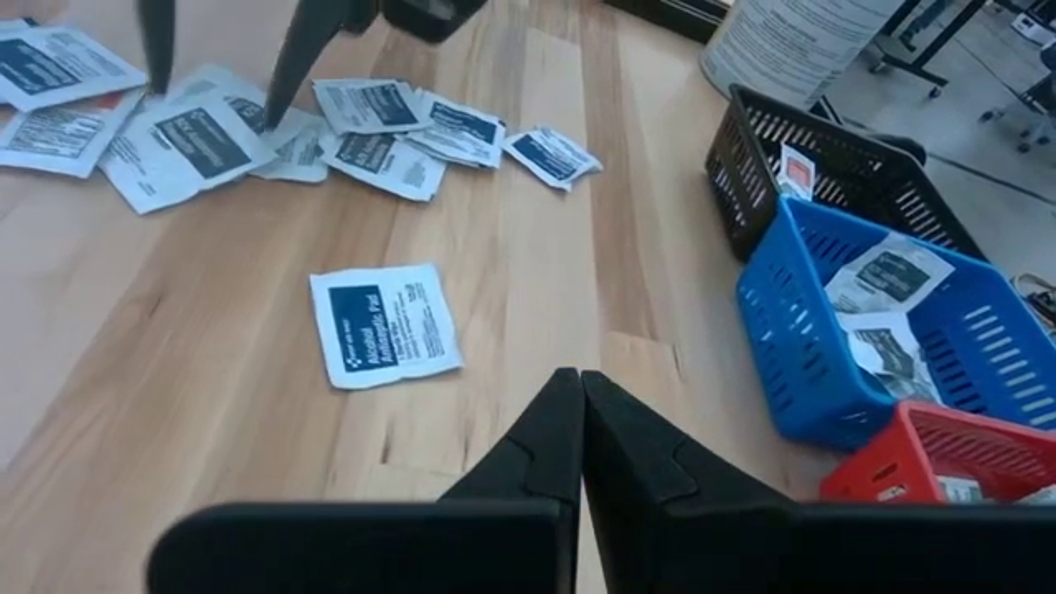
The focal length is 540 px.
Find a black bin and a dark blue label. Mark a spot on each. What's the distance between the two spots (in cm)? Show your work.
Black bin: at (875, 182), depth ~ 37.7 cm
Dark blue label: at (365, 339), depth ~ 19.7 cm
Offset across the image ~ 32.1 cm
Depth offset = 37.7 - 19.7 = 18.0 cm
Distance = sqrt(offset across the image**2 + depth offset**2) = sqrt(32.1**2 + 18.0**2) = 36.8 cm
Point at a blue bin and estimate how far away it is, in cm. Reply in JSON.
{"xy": [987, 347], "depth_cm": 28.5}
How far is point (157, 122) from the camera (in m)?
0.220
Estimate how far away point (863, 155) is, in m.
0.366
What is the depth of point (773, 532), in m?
0.037
